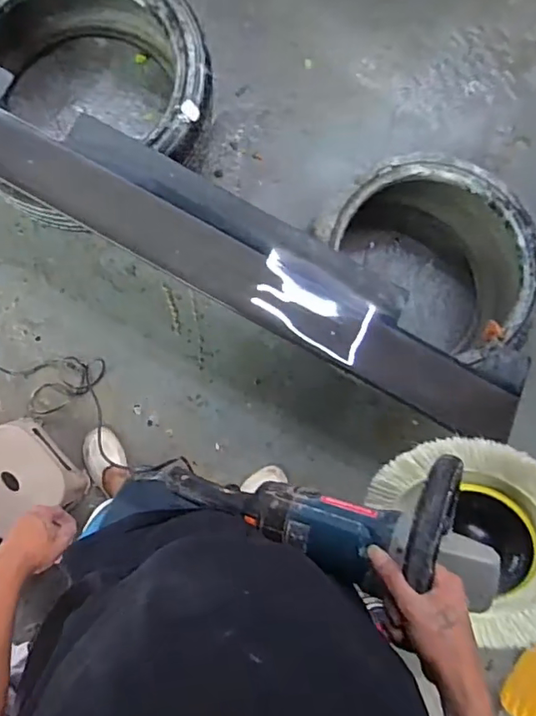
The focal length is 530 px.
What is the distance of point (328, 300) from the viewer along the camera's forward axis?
4.502 feet

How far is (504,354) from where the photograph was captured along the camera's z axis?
1351 mm

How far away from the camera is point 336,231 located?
4.433 ft

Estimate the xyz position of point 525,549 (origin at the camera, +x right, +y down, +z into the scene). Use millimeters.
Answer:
(300, 227, 666)

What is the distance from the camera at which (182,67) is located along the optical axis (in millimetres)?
1364

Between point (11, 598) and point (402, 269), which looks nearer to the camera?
point (11, 598)

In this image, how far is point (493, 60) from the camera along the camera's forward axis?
1.79m

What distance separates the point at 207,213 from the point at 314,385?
1.779ft

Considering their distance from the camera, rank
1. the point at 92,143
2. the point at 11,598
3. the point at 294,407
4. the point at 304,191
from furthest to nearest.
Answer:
1. the point at 304,191
2. the point at 294,407
3. the point at 92,143
4. the point at 11,598

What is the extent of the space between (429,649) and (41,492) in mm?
1031

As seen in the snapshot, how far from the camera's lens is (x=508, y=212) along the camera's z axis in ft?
4.74

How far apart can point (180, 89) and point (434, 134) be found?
79.4cm

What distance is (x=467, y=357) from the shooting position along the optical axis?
1386 mm

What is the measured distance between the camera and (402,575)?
52.5 centimetres

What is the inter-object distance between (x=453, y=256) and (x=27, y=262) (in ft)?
3.98

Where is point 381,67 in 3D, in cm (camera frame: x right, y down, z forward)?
(33.7, -88.8, 173.1)

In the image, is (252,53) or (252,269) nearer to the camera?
(252,269)

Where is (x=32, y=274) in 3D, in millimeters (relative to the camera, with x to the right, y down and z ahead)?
(-678, -241, 1470)

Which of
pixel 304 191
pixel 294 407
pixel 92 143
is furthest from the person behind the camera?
pixel 304 191

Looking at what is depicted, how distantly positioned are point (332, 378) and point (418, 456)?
812 millimetres

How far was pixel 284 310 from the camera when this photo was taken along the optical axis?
1433 millimetres

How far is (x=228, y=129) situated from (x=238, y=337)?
2.128 ft

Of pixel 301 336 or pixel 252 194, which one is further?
pixel 252 194
